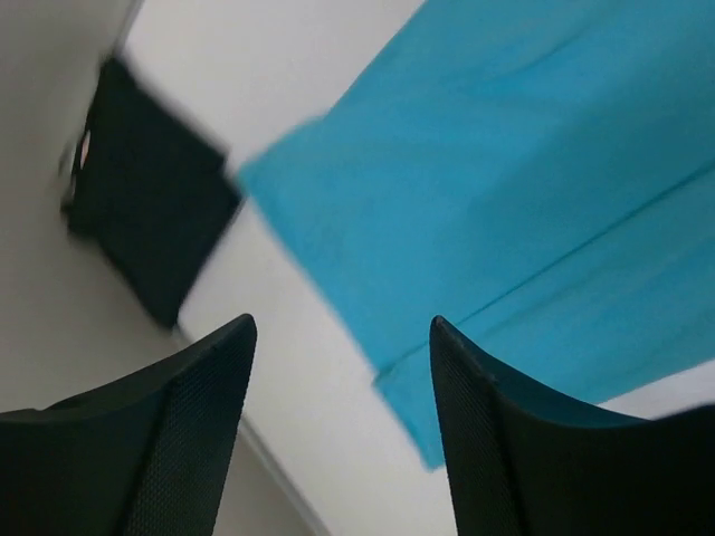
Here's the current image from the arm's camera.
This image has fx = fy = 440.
the point at 201,315 depth (from camera) (cm):
48.8
the point at 420,22 z distance from camera (cm):
31.0
excess range of the point at 323,315 relative to the point at 535,420 (cm):
34.9
closer to camera (the point at 521,146 vs the point at 391,436):
point at 521,146
the point at 572,400 z-depth (cm):
7.8
the point at 391,436 → the point at 420,22 length (cm):
34.3
